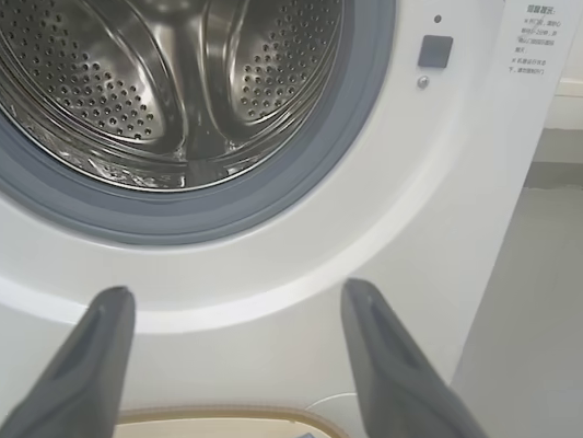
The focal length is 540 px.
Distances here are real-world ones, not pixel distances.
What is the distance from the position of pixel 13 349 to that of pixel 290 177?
0.272 m

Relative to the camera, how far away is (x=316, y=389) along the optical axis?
0.527 meters

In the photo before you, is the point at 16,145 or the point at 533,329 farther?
the point at 533,329

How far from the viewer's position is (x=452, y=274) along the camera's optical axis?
0.476m

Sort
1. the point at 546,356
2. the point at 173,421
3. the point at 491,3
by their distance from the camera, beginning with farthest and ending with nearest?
the point at 546,356 → the point at 173,421 → the point at 491,3

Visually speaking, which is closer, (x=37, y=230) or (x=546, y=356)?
(x=37, y=230)

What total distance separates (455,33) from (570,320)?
674mm

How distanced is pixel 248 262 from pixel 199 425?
0.165 metres

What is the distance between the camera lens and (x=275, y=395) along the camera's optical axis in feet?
1.712

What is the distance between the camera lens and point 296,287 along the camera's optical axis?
466 millimetres

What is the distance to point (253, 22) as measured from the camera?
2.165 feet

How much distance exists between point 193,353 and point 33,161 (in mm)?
211

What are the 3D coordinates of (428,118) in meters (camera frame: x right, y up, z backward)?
(0.103, 0.074, -0.411)

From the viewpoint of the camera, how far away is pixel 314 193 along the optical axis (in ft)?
1.421

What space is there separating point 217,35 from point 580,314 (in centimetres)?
72.3

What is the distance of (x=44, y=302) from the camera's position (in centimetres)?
43.2

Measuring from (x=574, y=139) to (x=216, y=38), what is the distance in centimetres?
119.8

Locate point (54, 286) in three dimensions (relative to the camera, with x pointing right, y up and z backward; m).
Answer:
(-0.196, -0.057, -0.433)

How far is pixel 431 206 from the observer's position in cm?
43.3

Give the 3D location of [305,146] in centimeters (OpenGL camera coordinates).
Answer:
(1.1, 5.4, -41.1)

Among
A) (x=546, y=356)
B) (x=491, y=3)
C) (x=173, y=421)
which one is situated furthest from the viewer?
(x=546, y=356)

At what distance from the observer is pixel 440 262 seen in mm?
467
